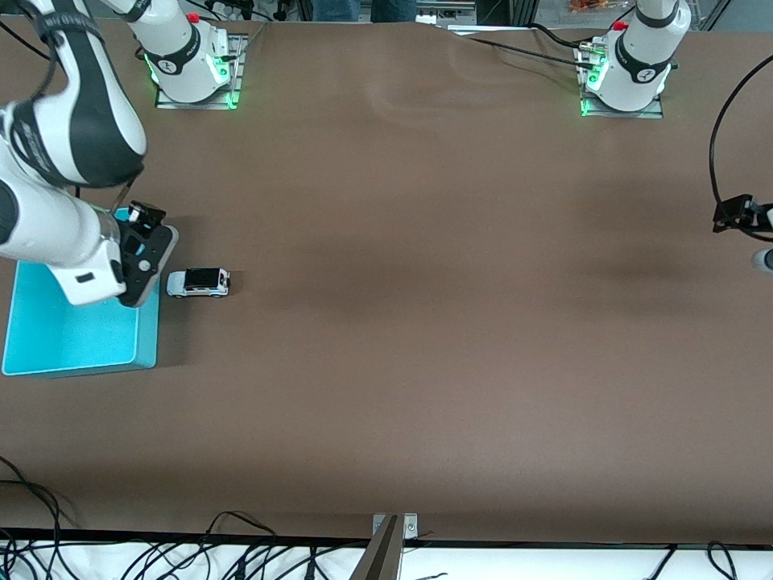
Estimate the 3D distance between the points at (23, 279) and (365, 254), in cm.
67.6
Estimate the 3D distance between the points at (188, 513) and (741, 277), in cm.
120.6
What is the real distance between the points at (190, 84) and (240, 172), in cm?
24.2
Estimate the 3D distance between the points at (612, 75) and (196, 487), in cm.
123.2
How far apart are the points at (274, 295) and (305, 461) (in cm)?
34.2
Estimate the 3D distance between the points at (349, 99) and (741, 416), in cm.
107.6
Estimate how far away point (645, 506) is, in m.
0.97
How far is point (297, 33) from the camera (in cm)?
131.9
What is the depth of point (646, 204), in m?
1.17
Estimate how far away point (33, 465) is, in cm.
99.0
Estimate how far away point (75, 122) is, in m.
0.54
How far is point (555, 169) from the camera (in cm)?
119.8
